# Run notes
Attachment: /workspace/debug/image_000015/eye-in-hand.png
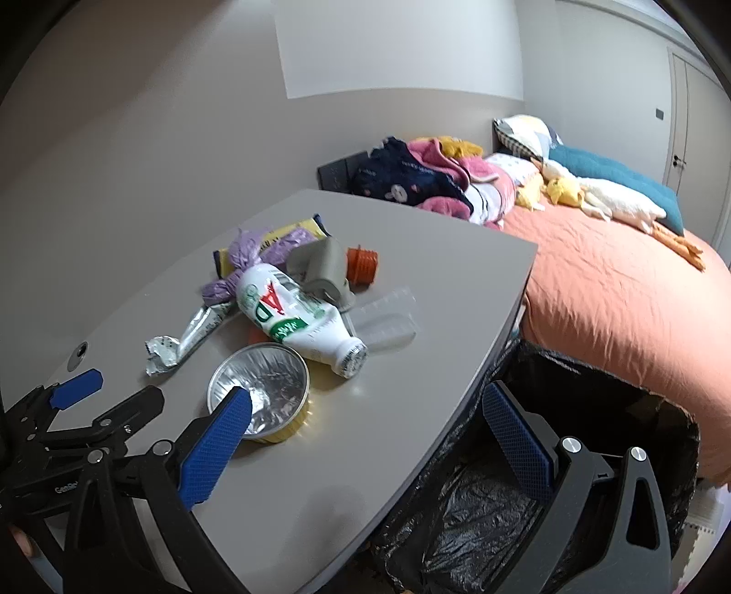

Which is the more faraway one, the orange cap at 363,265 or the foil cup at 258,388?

the orange cap

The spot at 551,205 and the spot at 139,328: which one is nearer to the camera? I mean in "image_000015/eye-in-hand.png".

the spot at 139,328

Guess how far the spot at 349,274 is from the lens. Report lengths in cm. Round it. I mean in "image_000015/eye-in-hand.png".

28cm

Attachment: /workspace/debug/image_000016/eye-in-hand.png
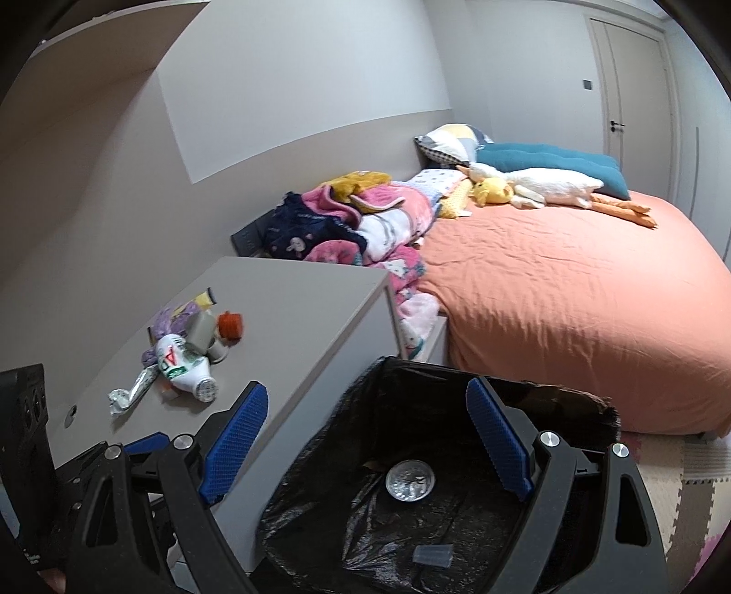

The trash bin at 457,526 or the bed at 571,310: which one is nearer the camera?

the trash bin

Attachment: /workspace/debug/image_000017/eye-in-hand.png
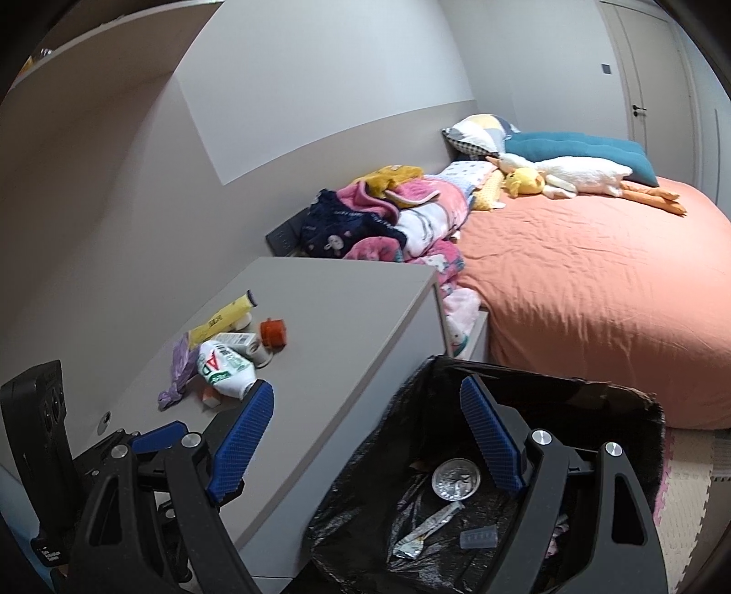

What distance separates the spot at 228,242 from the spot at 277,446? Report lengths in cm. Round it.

54cm

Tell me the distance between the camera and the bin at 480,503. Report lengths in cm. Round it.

36cm

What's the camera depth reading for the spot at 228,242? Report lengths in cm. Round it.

62cm

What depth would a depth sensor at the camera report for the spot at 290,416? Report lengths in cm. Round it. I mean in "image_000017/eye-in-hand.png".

28cm

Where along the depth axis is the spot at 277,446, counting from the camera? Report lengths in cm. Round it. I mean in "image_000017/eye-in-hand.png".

25cm

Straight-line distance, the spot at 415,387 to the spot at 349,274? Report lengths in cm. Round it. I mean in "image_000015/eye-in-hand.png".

13cm

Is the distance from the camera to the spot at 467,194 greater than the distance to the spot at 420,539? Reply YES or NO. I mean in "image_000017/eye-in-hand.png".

YES

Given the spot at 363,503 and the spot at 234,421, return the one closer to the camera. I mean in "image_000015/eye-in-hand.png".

the spot at 234,421

